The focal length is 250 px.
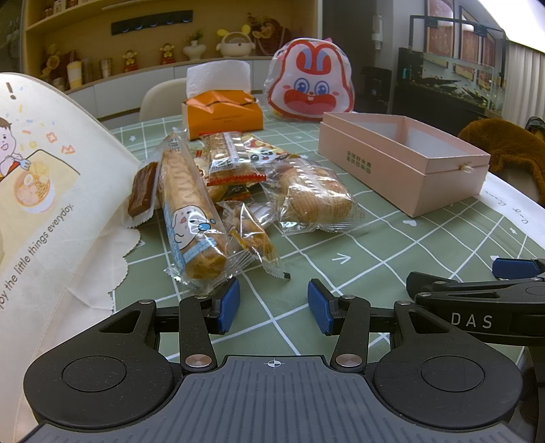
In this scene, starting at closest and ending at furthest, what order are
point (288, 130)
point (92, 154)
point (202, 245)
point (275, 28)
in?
point (202, 245), point (92, 154), point (288, 130), point (275, 28)

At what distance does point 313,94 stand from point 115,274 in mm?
541

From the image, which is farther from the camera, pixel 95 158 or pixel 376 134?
pixel 376 134

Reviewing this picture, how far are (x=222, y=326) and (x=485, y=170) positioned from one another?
40.6cm

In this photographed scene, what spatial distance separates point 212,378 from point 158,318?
4.6 centimetres

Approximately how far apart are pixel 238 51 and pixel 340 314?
5.082 ft

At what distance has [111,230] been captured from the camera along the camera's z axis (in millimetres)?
204

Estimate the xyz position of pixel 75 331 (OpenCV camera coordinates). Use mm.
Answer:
(-134, 72, 124)

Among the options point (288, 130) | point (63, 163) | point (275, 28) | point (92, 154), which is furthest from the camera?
point (275, 28)

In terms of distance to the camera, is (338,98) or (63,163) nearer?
(63,163)

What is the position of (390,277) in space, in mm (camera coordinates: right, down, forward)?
(91, 40, 180)

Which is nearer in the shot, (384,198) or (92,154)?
(92,154)

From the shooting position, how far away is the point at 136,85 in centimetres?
99.1

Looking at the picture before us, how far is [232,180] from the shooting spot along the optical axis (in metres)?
0.23

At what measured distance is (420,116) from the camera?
6.044 ft

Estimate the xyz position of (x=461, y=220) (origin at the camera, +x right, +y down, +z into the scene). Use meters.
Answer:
(0.224, -0.006, 0.243)

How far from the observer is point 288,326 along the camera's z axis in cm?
14.8

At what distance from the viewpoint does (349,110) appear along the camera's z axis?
0.56m

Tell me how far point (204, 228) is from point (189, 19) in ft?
5.29

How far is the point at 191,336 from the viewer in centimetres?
7.2

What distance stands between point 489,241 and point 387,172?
0.15m

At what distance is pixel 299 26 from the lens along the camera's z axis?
129.3 cm

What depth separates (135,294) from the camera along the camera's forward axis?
0.536ft
